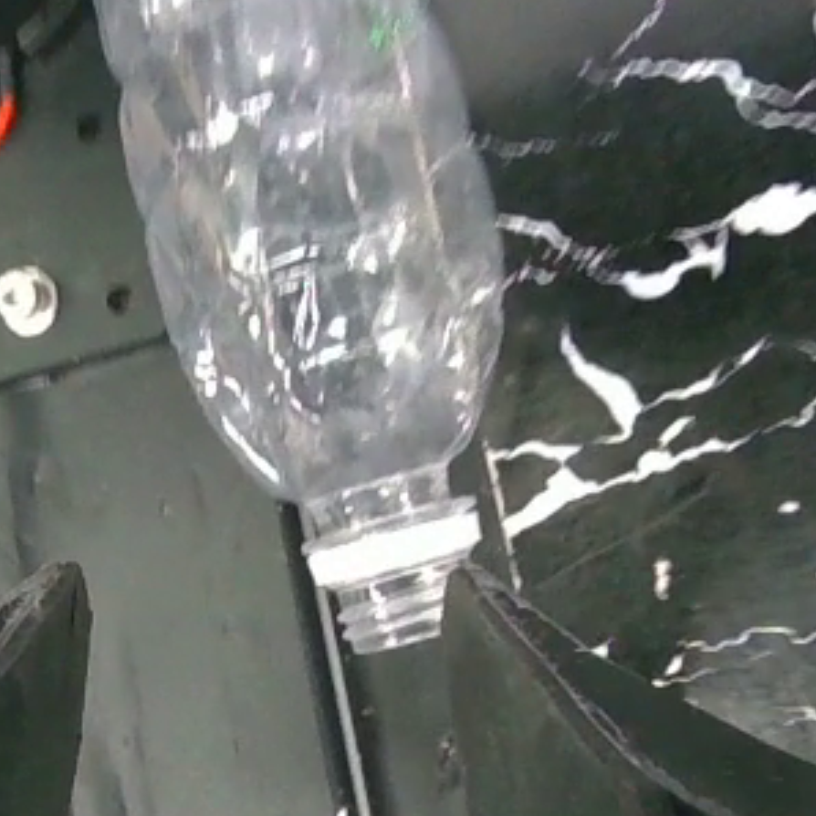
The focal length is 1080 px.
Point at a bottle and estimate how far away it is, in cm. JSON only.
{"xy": [308, 182], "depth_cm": 18.0}
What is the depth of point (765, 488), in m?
0.201
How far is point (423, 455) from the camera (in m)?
0.191
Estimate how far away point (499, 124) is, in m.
0.222
